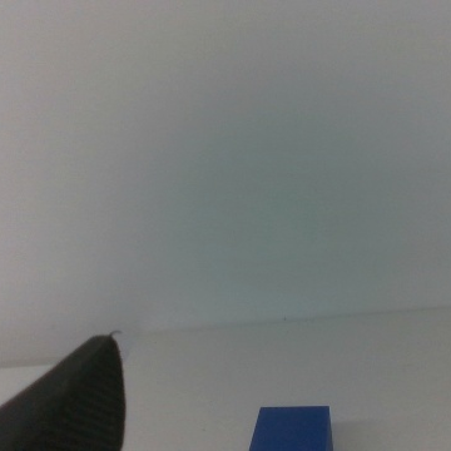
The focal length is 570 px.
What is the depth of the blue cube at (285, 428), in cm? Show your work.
Real size ~ 5.2 cm
Endpoints: (254, 428), (331, 428)
Size in pixels = 331 - 254 = 77 px
Depth = focal length * real size / size in pixels = 570 * 5.2 / 77 = 38.5 cm
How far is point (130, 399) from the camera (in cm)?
54.1
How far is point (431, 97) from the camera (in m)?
0.578
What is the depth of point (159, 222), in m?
0.626
